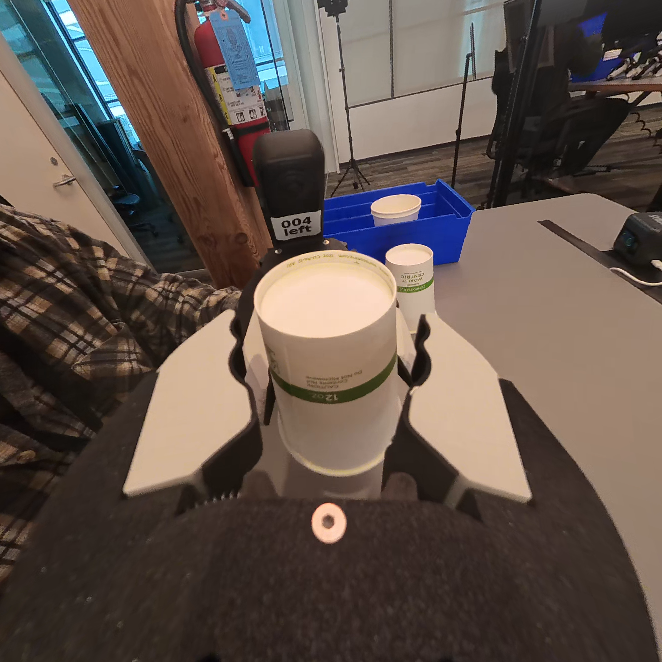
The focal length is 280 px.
Measured from the camera, the spot at pixel <205, 509> is 5.1 centimeters away.
The spot at pixel <253, 368> lies at a distance from the spot at pixel <217, 328> of about 6.9 centimeters.
The estimated depth of the spot at pixel <253, 368> from the camera is 17.3 centimeters.
The z-distance from the camera to the spot at pixel <78, 193> is 173.4 centimeters.
The estimated depth of the spot at pixel <496, 419> from the camera is 7.4 centimeters.
